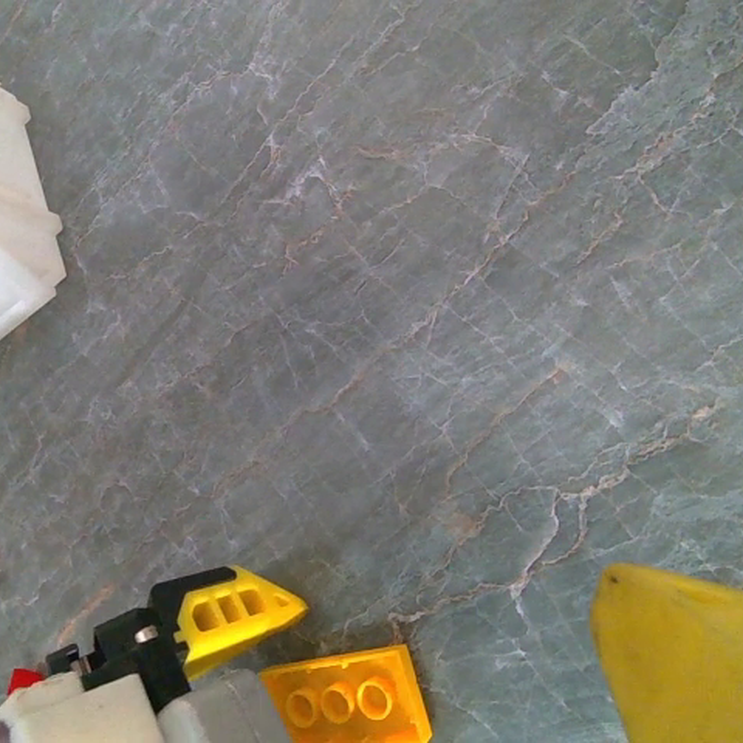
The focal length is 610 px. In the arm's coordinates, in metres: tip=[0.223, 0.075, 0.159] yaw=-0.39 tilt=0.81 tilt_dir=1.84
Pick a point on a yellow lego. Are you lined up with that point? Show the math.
Yellow lego: pixel (358, 695)
Where the gripper would land, going straight down: (509, 516)
Error right in the image ≈ -0.055 m
Error up in the image ≈ -0.066 m
Image right, in the arm's axes = (cos(yaw), sin(yaw)) = (cos(-0.39), sin(-0.39)) = (0.925, -0.380)
Image up, in the arm's axes = (-sin(yaw), cos(yaw)) = (0.380, 0.925)
Move = error right * image right + error up * image up = -0.055 * (0.925, -0.380) + (-0.066) * (0.380, 0.925) = (-0.076, -0.040) m
Target = tip + move = (0.223, 0.075) + (-0.076, -0.040) = (0.147, 0.035) m
Distance to move = sqrt((-0.076)^2 + (-0.040)^2) = 0.086 m
Lined up (within 0.02 m)? 0.086 >= 0.02, so no
